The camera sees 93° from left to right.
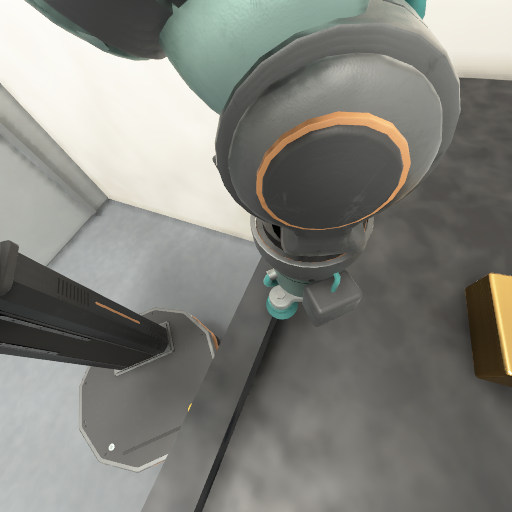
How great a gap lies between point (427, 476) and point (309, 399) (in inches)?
4.39

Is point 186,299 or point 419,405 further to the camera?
point 186,299

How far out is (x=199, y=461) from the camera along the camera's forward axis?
206mm

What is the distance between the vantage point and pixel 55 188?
1517mm

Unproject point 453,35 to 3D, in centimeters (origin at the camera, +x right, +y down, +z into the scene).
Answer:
(37.2, -41.6, 45.4)

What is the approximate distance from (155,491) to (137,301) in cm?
134.0

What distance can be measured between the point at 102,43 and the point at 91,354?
89.5cm

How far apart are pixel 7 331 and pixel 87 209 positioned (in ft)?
4.73

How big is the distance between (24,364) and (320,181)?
6.122 ft

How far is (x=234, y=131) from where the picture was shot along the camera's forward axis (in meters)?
0.07

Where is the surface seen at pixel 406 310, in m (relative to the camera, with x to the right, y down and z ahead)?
(0.176, 0.064, 0.281)

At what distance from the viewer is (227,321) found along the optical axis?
126.4cm

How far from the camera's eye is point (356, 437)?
231 mm

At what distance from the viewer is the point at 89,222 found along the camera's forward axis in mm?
1770

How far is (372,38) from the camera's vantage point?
49 mm

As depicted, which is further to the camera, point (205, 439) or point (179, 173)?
point (179, 173)

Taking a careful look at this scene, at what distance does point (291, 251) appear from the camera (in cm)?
11.6

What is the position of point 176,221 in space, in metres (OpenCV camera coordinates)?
(-0.549, -0.238, 1.660)

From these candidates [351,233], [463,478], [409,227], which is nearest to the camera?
[351,233]

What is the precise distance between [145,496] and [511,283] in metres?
1.36

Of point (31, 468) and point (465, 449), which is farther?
point (31, 468)

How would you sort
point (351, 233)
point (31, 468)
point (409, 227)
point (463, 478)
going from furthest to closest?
1. point (31, 468)
2. point (409, 227)
3. point (463, 478)
4. point (351, 233)

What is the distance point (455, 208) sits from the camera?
340 millimetres
